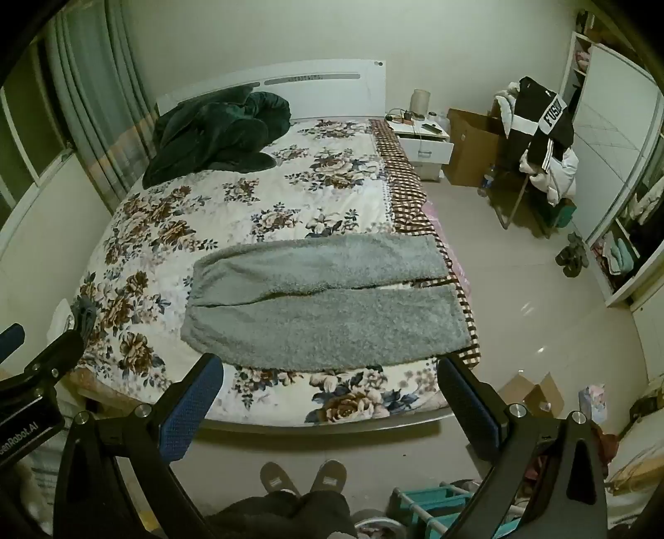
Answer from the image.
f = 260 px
From the camera's viewpoint, the closer of the spot at pixel (250, 377) and the spot at pixel (287, 269) is the spot at pixel (250, 377).
Looking at the spot at pixel (433, 166) and the spot at pixel (384, 260), what sits nearer the lens is the spot at pixel (384, 260).
Of the spot at pixel (320, 216) and the spot at pixel (141, 396), the more distant from the viewpoint is the spot at pixel (320, 216).
The spot at pixel (455, 102) appears at a camera distance of 182.2 centimetres.
